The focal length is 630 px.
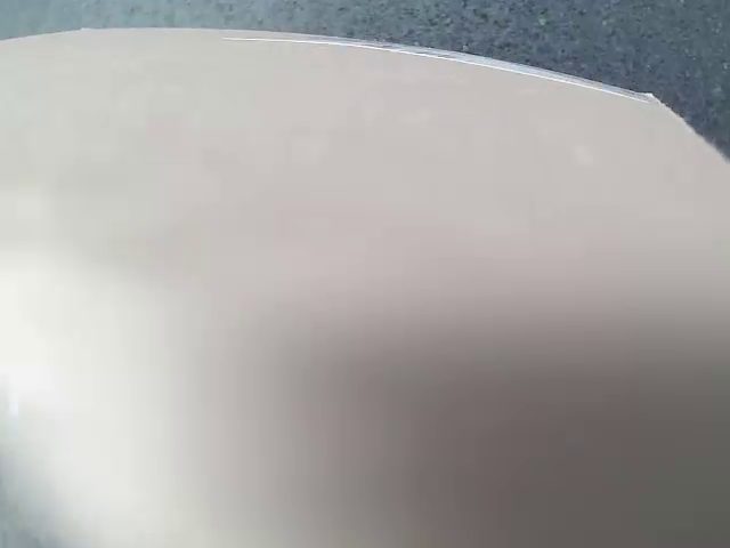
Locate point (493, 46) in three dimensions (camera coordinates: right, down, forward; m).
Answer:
(0.043, -0.087, 0.208)

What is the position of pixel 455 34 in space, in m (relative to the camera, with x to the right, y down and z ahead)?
(0.030, -0.092, 0.212)

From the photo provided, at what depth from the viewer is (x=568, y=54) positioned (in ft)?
0.651

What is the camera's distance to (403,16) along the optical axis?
0.218 meters

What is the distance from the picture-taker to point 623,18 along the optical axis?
189 mm

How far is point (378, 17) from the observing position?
22.1 centimetres

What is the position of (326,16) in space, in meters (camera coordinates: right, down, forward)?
(-0.019, -0.108, 0.229)

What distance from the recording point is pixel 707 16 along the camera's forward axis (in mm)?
177

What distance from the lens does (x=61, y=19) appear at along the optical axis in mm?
285

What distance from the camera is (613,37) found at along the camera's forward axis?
192 millimetres

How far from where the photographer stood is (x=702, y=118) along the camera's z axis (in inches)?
7.21

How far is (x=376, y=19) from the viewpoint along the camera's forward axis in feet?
0.727
